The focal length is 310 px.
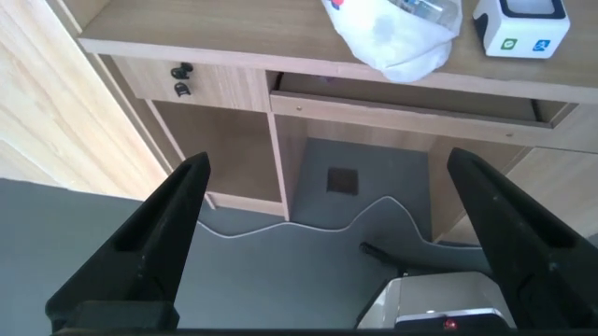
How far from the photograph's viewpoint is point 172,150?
818 mm

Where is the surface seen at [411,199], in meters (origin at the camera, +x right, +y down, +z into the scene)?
(0.415, 0.089, 1.097)

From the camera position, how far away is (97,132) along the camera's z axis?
738 millimetres

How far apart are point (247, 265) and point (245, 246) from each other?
0.063 m

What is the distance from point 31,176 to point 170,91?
820mm

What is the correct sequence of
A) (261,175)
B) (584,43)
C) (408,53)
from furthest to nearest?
(261,175) → (584,43) → (408,53)

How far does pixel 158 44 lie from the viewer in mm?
494

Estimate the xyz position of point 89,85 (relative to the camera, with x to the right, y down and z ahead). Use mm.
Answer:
(-406, -176, 606)

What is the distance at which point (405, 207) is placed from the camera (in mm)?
1084

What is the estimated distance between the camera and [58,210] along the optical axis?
3.698 ft

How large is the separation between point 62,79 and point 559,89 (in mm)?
857

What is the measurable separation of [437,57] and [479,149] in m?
0.407

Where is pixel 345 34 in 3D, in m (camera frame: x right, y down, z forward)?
(0.068, -0.192, 0.419)

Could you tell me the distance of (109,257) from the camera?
7.9 cm

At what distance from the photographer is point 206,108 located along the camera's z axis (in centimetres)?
90.0

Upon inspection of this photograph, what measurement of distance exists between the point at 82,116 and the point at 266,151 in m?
0.543

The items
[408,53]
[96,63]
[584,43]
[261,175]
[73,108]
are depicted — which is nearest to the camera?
[408,53]

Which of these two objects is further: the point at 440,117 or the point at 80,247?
the point at 80,247

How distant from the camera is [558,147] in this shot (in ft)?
1.789

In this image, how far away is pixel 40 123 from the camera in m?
0.755

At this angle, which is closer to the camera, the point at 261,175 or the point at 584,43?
the point at 584,43

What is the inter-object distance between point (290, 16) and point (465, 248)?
907mm

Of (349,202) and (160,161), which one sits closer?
(160,161)
